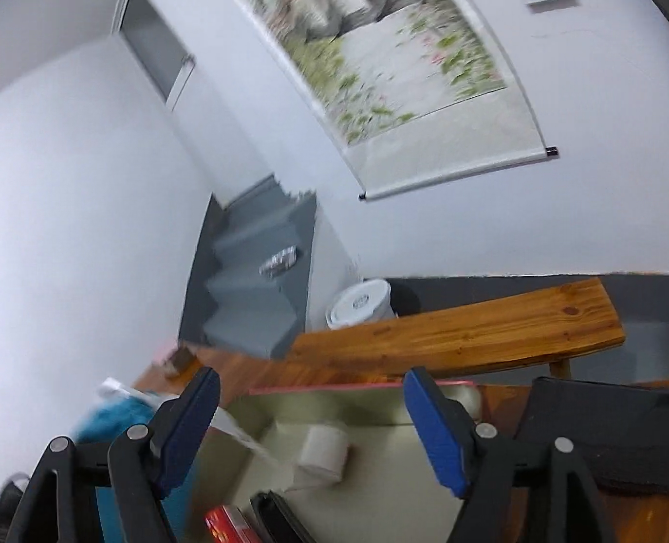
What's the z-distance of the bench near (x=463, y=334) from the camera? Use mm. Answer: Approx. 679 mm
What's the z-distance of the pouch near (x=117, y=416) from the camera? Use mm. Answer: Approx. 115 mm
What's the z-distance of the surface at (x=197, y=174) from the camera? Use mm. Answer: Approx. 1918 mm
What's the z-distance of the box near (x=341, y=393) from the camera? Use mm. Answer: Approx. 227 mm
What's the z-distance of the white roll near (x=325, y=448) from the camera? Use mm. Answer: Approx. 192 mm
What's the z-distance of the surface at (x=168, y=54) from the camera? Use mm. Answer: Approx. 1351 mm
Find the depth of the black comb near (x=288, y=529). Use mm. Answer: Approx. 152 mm
